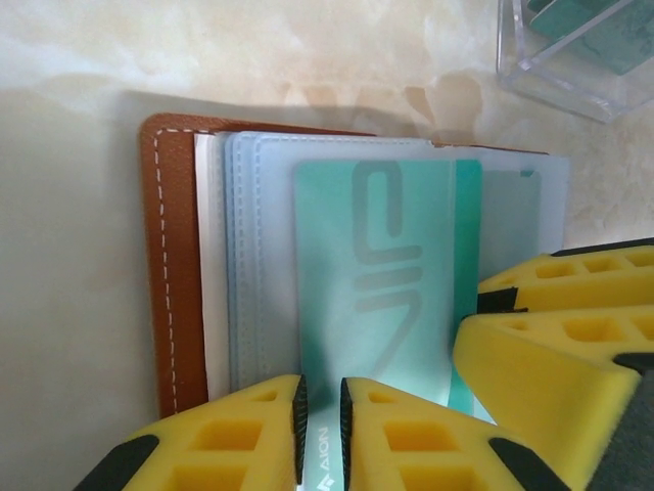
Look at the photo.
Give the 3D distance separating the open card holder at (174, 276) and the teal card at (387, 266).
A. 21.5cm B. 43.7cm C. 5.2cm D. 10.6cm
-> C
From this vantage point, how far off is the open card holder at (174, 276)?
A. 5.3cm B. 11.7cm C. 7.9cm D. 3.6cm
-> C
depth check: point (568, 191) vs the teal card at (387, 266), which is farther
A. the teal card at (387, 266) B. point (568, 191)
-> B
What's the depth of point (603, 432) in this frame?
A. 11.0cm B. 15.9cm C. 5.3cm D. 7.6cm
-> D
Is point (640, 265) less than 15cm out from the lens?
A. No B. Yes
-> B
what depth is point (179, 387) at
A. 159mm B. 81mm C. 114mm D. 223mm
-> B
